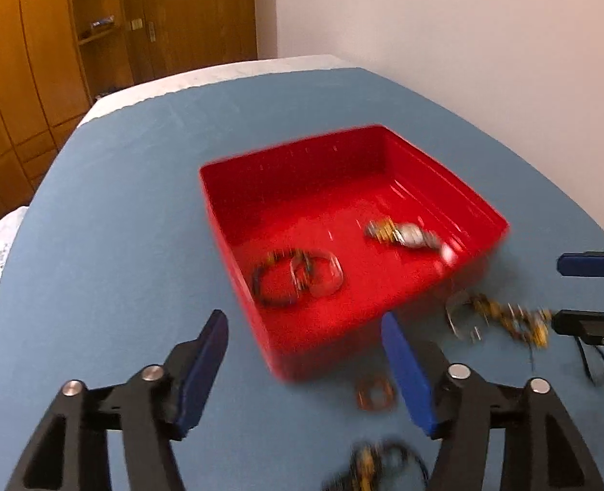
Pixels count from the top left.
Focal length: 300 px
The range from the camera to point column 255, row 59 is 87.3 in.
In camera coordinates, point column 298, row 317 has a depth of 9.9 in.
Between point column 263, row 332 and point column 251, row 34, the more distant from the lens is point column 251, row 34.
Relative to the camera, point column 529, row 85 sits at a depth of 16.9 in.
